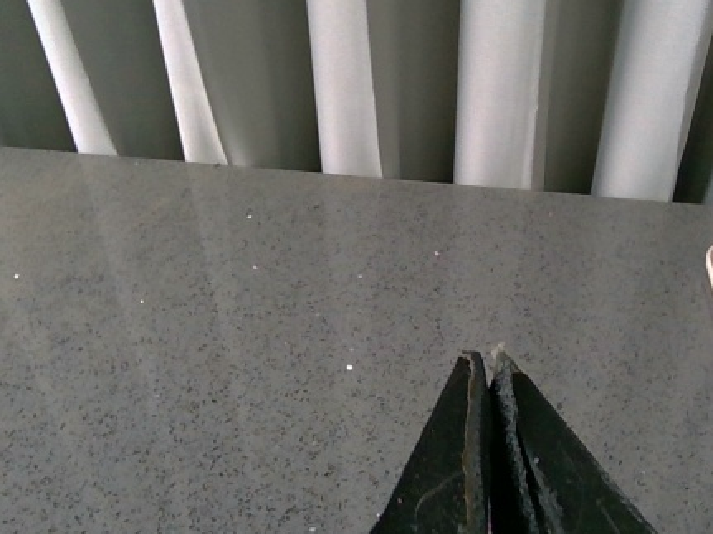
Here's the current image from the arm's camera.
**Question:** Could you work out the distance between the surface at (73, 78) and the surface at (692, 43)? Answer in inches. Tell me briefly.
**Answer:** Somewhere around 21.3 inches.

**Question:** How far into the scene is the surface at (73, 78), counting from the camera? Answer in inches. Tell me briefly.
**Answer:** It's roughly 24.7 inches from the lens.

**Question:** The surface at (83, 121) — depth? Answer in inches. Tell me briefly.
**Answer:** About 26.3 inches from the camera.

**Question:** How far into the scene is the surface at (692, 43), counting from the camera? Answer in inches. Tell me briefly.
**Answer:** Maybe 18.9 inches.

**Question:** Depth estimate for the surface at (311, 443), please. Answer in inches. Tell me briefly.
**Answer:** It's 15.0 inches away.

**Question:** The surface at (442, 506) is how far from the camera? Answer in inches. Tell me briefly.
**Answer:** Maybe 2.7 inches.

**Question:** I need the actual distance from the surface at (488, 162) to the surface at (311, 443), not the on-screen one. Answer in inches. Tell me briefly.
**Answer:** Roughly 13.0 inches.

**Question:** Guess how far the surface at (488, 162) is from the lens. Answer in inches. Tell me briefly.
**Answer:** Roughly 23.6 inches from the viewpoint.

